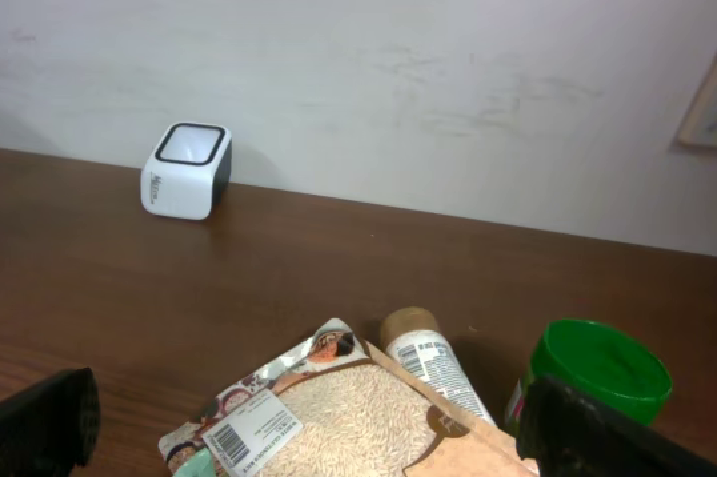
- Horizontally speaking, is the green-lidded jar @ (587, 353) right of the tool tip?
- yes
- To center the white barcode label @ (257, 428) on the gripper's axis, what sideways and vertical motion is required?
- Jog 0.028 m to the left and 0.140 m down.
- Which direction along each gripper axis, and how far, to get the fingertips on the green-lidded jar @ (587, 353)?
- In the end effector's own frame, reaching the green-lidded jar @ (587, 353) takes a move of 0.166 m to the right, 0.094 m down and 0.130 m forward.
